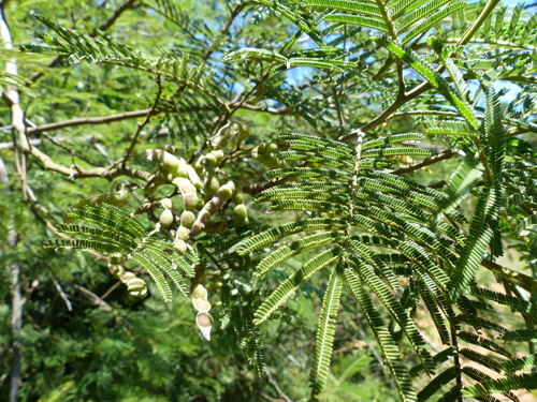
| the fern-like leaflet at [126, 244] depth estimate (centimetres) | 19.2 |
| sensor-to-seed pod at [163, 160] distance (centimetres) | 21.0 |
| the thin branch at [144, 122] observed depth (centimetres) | 25.2 |
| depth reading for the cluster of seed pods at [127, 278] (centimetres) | 20.3 |
